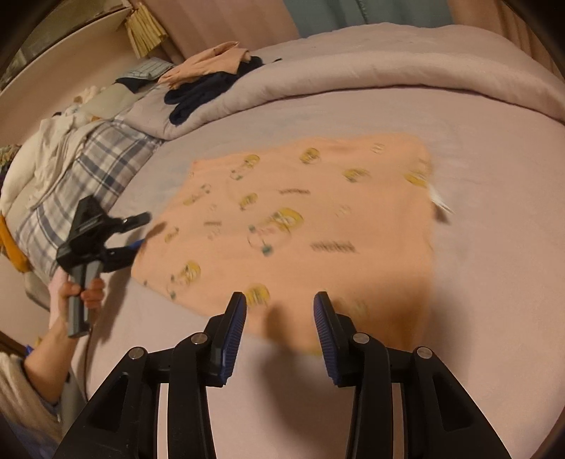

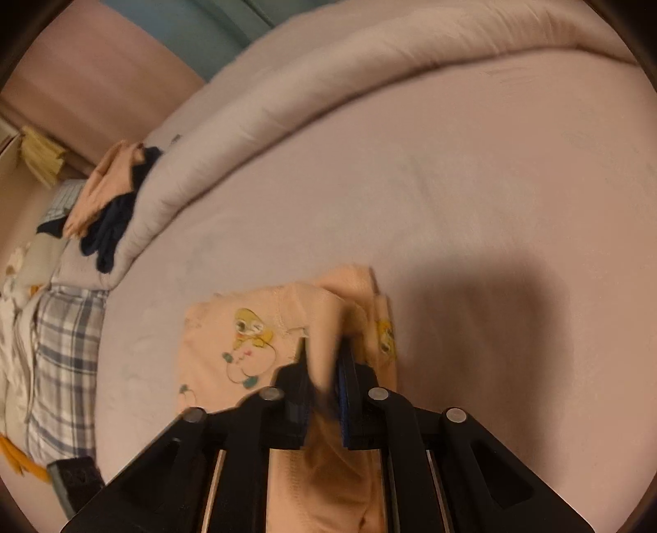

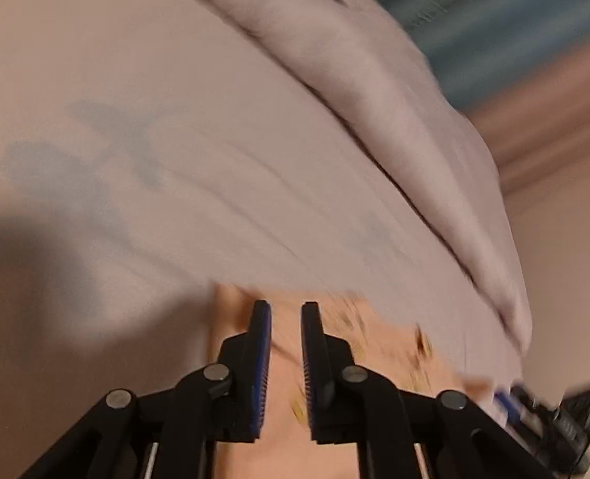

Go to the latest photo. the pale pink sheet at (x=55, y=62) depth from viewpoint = 15 cm
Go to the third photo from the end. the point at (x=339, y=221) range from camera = 16 cm
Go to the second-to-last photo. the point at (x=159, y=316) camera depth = 28 cm
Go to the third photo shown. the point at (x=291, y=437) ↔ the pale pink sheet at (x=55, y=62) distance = 29 cm
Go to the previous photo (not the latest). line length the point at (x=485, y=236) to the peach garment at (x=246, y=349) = 14 cm
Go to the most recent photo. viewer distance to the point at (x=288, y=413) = 18 cm
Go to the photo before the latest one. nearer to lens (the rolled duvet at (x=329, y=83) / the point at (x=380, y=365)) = The point at (x=380, y=365)
